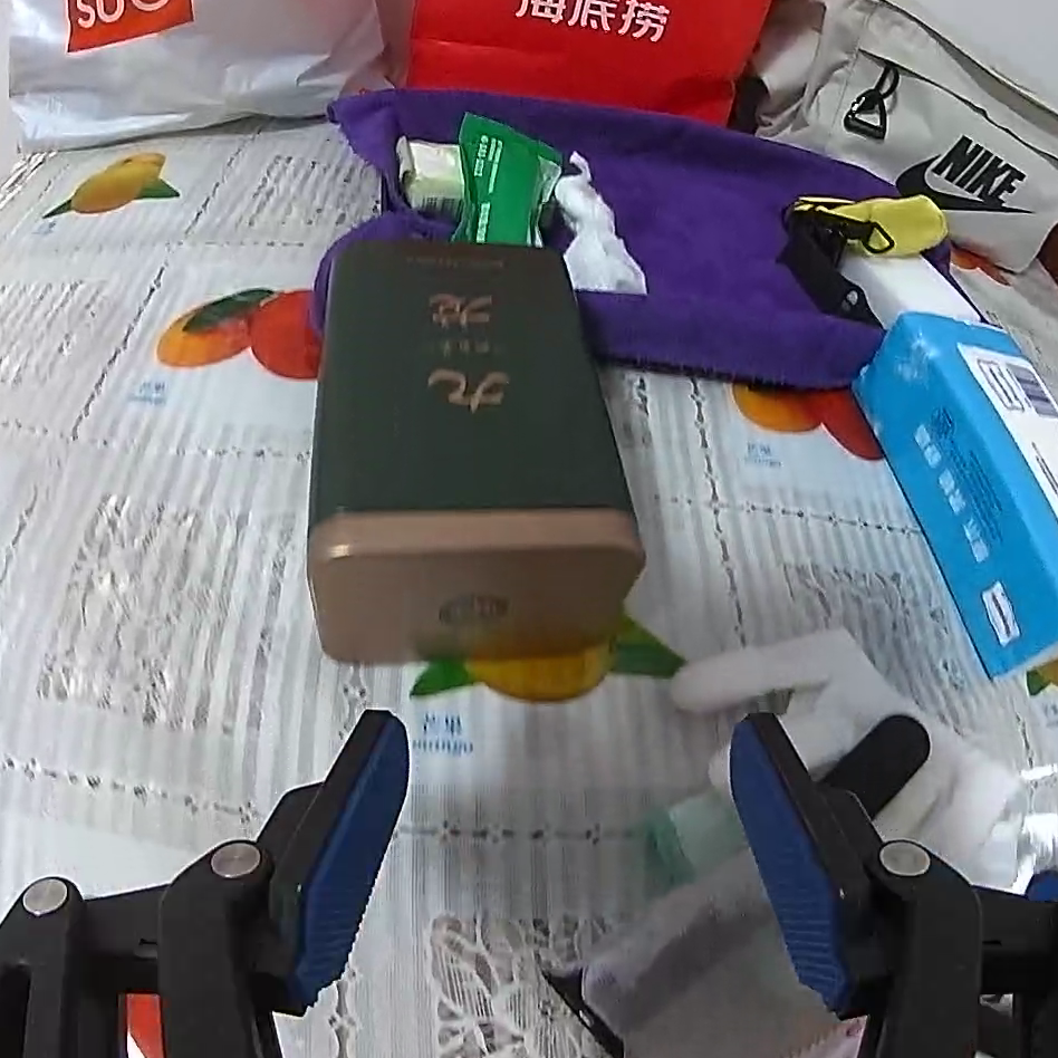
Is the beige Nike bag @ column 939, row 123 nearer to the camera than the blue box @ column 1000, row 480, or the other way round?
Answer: The blue box.
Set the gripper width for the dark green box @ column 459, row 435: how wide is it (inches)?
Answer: About 3.0 inches.
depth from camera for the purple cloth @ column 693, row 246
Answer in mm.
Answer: About 344 millimetres.
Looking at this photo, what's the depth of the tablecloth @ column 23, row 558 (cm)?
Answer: About 17.5 centimetres.
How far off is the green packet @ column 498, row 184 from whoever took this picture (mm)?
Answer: About 280 millimetres.
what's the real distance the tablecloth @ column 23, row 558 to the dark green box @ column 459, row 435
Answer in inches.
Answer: About 6.2 inches.
